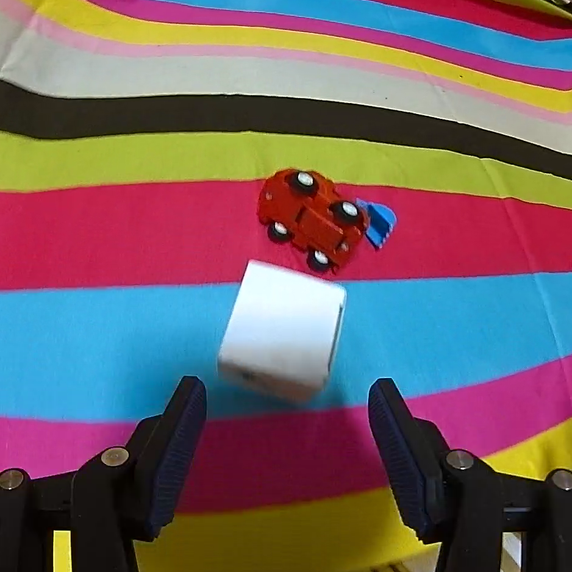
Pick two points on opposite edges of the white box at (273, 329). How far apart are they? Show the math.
Physical size ≈ 3.9 cm
Edges: (230, 316), (335, 350)
Apparent size = √((335 − 230)² + (350 − 316)²) = 110 px
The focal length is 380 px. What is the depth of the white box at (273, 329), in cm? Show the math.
Distance from the camera = focal length × physical size / apparent size = 380 × 3.9 / 110 = 13.5 cm
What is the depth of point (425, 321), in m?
0.191
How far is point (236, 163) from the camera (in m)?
0.213
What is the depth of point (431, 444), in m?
0.082
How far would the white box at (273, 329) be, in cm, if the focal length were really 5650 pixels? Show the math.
Distance from the camera = focal length × physical size / apparent size = 5650 × 3.9 / 110 = 200.3 cm
